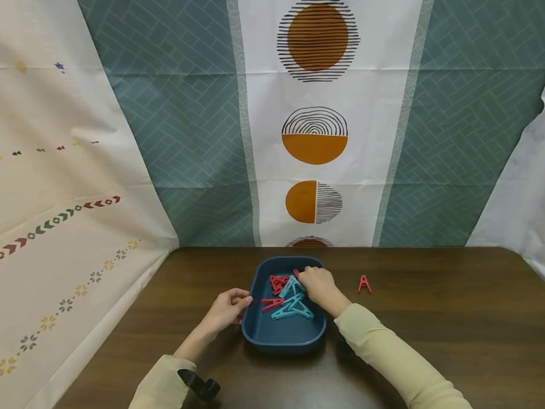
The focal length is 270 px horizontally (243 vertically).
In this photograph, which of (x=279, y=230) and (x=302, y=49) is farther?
(x=279, y=230)

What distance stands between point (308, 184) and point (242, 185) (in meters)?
0.169

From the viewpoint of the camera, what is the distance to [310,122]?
23.45 inches

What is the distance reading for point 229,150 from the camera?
61.8 centimetres

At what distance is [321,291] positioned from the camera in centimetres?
51.2

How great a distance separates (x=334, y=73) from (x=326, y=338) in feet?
1.973

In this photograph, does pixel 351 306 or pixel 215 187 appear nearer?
pixel 351 306

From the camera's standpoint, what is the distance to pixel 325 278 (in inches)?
21.44

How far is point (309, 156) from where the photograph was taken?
24.90 inches

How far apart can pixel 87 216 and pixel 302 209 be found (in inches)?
19.05

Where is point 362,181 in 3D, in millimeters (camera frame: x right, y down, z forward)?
(220, -63, 636)

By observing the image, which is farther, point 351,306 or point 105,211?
point 105,211

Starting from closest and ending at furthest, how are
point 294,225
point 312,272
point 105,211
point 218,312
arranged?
point 218,312 < point 312,272 < point 105,211 < point 294,225

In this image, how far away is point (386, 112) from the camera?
0.539 meters

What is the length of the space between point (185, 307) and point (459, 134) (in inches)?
30.61

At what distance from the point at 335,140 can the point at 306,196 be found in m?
0.174

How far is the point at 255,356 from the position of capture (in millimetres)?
526

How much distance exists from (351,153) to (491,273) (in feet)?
1.587

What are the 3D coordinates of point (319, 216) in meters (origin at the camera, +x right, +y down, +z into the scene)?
(0.129, 0.038, 0.720)

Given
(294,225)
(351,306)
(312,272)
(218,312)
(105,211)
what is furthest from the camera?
(294,225)

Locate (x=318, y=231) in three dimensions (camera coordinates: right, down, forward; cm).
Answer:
(13.0, 8.6, 75.5)

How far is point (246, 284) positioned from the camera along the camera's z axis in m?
0.733

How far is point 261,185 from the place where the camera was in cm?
71.2
